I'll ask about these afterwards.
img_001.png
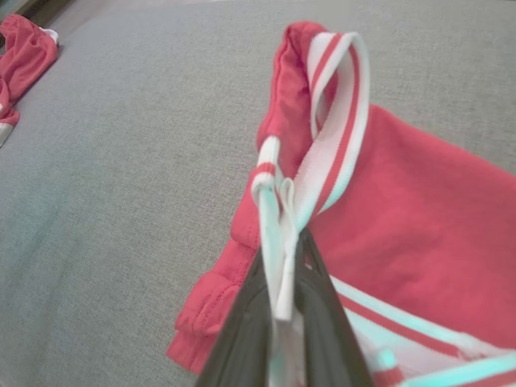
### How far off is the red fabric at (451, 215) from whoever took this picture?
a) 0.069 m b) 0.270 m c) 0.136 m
c

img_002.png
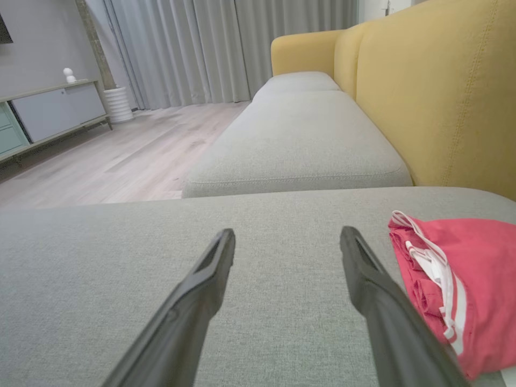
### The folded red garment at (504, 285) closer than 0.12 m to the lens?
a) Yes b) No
b

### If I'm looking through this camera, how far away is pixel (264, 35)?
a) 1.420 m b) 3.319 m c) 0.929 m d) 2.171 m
b

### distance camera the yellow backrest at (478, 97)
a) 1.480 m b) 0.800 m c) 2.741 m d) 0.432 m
d

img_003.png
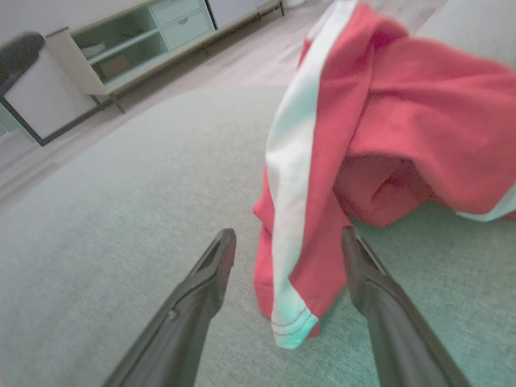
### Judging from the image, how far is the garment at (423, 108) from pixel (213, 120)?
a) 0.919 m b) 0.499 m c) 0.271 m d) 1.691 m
c

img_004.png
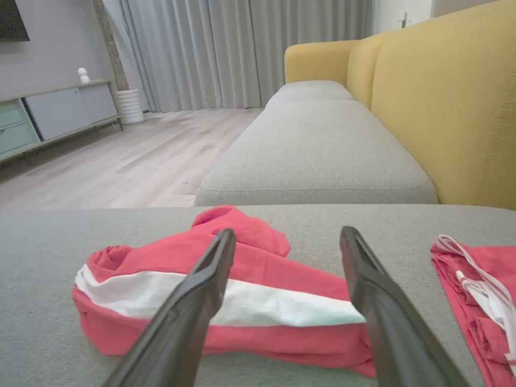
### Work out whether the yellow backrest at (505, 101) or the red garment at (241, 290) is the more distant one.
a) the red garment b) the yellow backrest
b

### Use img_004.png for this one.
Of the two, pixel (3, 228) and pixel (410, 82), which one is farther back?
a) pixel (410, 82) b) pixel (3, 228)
a

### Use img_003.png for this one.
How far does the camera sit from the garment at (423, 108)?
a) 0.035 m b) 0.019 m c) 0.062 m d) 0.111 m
d

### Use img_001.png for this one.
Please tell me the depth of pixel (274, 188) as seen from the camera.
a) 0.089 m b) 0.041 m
a

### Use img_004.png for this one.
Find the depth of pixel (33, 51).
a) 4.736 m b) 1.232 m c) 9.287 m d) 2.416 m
d

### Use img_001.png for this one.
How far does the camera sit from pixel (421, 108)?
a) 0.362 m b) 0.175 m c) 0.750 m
b

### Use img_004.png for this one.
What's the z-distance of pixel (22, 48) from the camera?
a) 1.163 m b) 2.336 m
b

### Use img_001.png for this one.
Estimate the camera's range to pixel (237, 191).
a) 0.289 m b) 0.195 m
b

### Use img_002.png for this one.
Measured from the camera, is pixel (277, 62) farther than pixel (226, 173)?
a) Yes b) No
a

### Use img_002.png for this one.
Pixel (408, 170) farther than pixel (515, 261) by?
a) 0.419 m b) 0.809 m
a

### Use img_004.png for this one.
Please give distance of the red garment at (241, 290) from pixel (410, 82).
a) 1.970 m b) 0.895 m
b

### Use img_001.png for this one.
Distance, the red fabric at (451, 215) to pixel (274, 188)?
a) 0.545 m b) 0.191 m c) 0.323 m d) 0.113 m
d

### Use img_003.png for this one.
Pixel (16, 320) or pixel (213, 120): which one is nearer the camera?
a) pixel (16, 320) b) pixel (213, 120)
a

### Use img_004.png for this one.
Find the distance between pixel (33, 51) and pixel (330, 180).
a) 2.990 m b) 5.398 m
a

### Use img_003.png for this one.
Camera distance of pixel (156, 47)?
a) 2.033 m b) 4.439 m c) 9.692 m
a

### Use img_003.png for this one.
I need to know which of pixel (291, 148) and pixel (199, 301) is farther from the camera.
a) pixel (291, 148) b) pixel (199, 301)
a

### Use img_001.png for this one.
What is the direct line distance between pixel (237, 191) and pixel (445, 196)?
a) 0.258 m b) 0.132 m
b

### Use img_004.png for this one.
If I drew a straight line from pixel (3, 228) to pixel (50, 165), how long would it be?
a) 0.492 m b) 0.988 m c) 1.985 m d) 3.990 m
c

